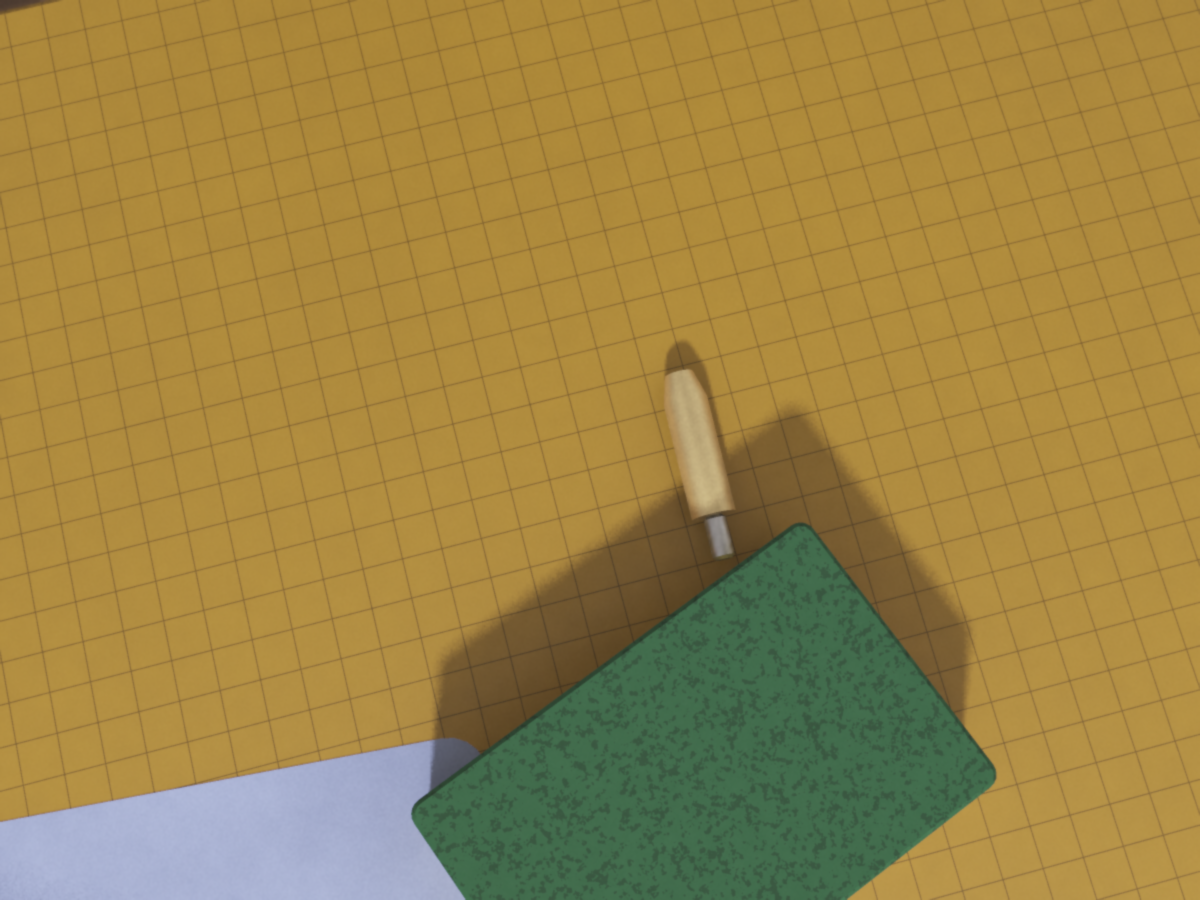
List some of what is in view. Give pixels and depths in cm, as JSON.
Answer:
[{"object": "sponge", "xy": [719, 755], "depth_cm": 29.7}]

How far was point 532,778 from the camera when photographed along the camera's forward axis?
0.30m

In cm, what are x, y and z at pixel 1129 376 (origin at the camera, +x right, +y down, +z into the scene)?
(13.5, -1.9, 34.6)

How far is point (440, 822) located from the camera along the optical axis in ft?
0.96

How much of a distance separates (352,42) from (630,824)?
0.21 metres

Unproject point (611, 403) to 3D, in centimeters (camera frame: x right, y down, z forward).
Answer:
(0.3, -1.2, 34.4)

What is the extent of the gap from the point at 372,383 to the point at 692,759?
0.410 ft

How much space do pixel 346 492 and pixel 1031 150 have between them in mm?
199

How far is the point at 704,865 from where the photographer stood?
0.29m

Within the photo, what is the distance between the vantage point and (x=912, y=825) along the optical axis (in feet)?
0.96

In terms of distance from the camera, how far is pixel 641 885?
291 mm

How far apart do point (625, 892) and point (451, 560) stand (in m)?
0.09

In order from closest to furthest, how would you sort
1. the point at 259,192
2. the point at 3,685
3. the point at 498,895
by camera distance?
the point at 498,895
the point at 3,685
the point at 259,192

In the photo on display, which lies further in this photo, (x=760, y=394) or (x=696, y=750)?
(x=760, y=394)

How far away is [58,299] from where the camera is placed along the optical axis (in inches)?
13.77

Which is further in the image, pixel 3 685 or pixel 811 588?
pixel 3 685

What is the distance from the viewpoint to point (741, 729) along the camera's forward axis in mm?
298

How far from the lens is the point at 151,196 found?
355mm
